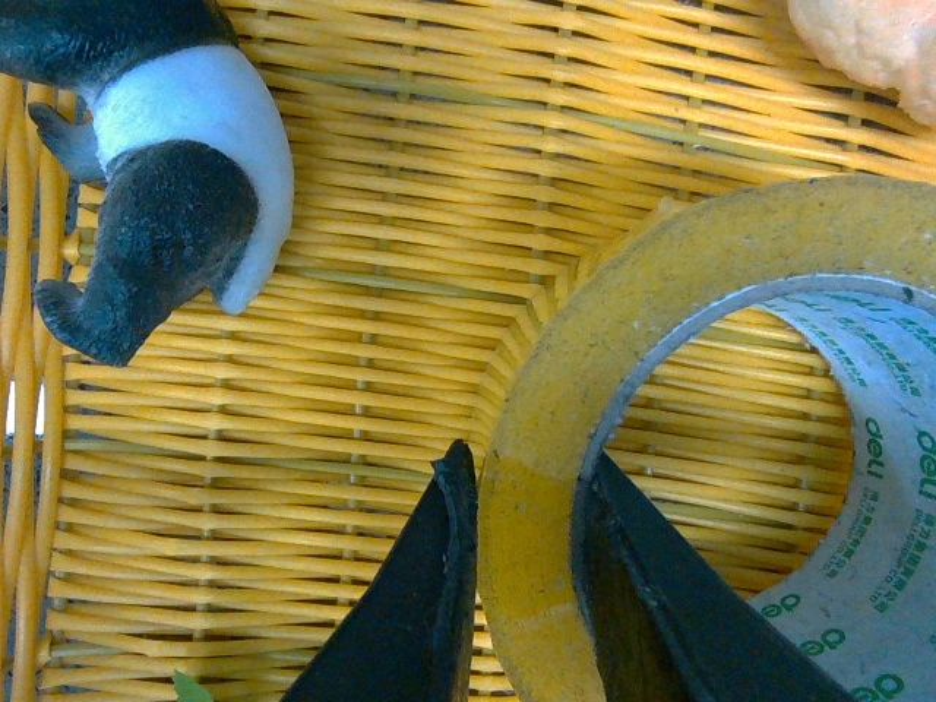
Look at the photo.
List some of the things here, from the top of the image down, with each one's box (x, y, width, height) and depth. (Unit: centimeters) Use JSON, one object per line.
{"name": "yellow wicker basket", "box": [0, 0, 936, 702], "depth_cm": 13.2}
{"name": "black and white figurine", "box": [0, 0, 294, 366], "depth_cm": 9.4}

